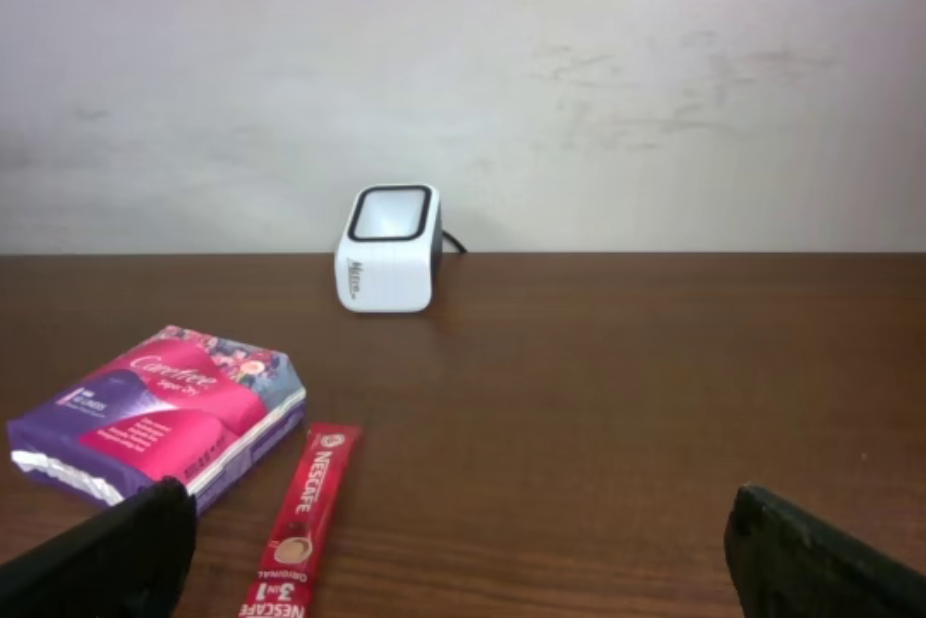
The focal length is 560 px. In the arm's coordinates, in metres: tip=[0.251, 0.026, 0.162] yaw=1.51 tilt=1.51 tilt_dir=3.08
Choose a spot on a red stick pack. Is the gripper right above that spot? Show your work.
Red stick pack: at (297, 558)
Spot straight below the gripper: below the picture
Error right in the picture ≈ -0.096 m
Error up in the picture ≈ 0.122 m
Picture right, in the arm's axes = (cos(yaw), sin(yaw)) = (cos(1.51), sin(1.51)) = (0.061, 0.998)
Picture up, in the arm's axes = (-sin(yaw), cos(yaw)) = (-0.998, 0.061)
Move = error right × picture right + error up × picture up = -0.096 × (0.061, 0.998) + 0.122 × (-0.998, 0.061) = (-0.128, -0.088) m
Goal = tip + move = (0.251, 0.026) + (-0.128, -0.088) = (0.123, -0.062) m
Length of the move = √((-0.128)² + (-0.088)²) = 0.155 m
Lined up (within 0.02 m)? 0.155 ≥ 0.02, so no
